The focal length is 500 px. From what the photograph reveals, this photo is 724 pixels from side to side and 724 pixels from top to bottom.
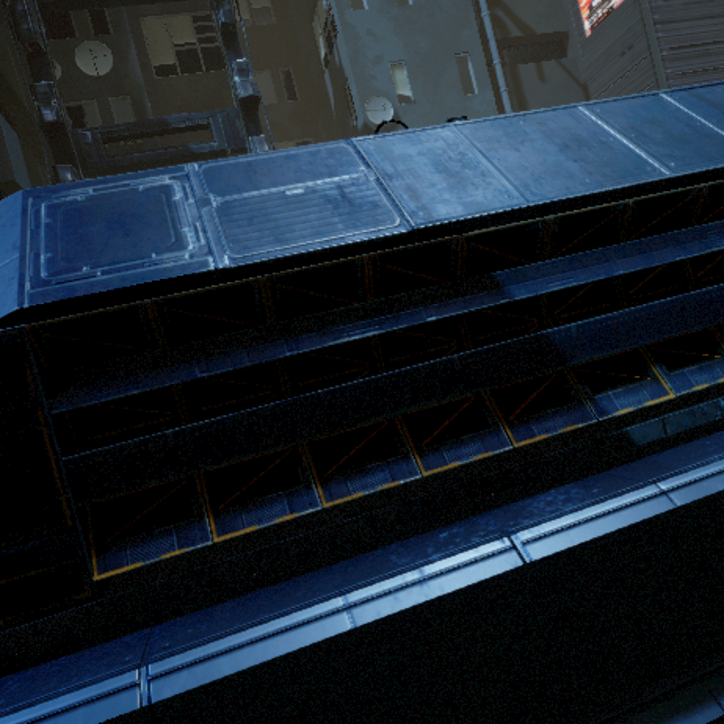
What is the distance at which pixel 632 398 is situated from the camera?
2747 mm

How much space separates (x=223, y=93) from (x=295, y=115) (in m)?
4.22

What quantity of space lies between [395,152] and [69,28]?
608 inches

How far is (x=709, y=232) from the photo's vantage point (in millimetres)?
2987

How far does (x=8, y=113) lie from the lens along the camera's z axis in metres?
12.5

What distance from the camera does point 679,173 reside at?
9.89ft

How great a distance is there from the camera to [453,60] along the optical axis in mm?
16433

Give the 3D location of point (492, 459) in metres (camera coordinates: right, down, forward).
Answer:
(0.70, 0.53, 2.72)

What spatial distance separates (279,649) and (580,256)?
2390 millimetres

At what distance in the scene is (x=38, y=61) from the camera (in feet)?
38.0

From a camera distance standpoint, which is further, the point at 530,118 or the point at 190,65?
the point at 190,65

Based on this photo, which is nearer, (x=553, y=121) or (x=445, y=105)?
(x=553, y=121)

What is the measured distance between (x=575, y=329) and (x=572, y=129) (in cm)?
145

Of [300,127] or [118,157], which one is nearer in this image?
[118,157]

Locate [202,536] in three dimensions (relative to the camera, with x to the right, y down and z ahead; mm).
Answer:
(-695, 763, 2113)

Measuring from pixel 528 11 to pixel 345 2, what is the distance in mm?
7600

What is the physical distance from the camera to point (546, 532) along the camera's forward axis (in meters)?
2.12

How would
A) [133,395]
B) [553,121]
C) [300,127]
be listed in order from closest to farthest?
1. [133,395]
2. [553,121]
3. [300,127]

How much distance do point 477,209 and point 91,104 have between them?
48.8 feet

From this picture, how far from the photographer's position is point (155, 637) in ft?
6.26

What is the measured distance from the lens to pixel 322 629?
1.81m

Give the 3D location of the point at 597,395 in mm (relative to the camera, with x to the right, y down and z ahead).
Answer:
(1245, 187, 2734)

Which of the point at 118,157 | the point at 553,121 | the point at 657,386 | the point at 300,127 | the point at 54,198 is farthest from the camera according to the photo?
the point at 300,127
